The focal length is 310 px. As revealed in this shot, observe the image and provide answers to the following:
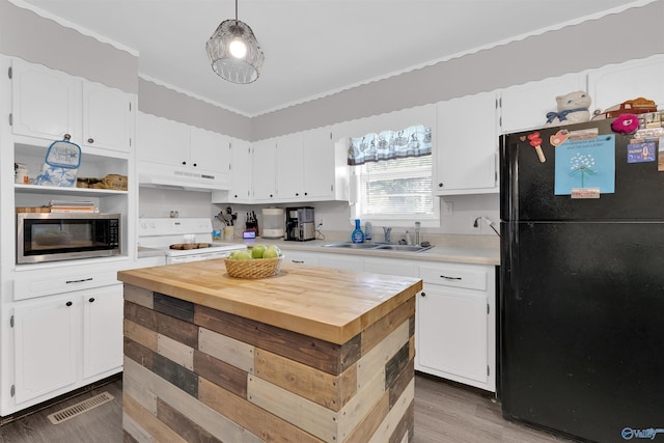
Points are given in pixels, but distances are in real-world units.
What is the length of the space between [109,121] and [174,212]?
4.08ft

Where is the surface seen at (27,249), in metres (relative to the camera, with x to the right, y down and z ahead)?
(-1.88, 0.17, 1.92)

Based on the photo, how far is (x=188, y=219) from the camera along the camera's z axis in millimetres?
3430

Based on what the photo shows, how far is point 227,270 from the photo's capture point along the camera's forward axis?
4.45ft

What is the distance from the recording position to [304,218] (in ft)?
11.5

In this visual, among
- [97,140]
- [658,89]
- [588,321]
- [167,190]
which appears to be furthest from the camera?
[167,190]

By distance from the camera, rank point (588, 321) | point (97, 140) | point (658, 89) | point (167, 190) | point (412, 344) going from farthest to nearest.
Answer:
point (167, 190), point (97, 140), point (658, 89), point (588, 321), point (412, 344)

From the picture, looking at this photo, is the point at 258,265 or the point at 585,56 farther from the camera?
the point at 585,56

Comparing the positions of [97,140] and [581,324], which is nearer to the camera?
[581,324]

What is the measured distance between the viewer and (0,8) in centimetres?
188

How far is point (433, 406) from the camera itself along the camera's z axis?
2027 millimetres

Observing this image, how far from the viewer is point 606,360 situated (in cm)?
157

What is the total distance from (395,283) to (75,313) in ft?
7.10

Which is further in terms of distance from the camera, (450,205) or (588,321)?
(450,205)

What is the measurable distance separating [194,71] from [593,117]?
3.14 meters

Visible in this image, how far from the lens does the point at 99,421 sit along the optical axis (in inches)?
73.3

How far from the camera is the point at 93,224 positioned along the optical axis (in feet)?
7.35

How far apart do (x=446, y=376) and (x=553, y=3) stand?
264 cm

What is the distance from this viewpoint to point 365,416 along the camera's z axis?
933 millimetres

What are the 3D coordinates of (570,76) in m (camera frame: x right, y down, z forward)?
(1.62, -0.99, 2.11)

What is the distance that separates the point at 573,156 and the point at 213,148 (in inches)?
128

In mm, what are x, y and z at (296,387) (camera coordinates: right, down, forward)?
(-103, 477, 891)

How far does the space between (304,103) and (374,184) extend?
1.29 m
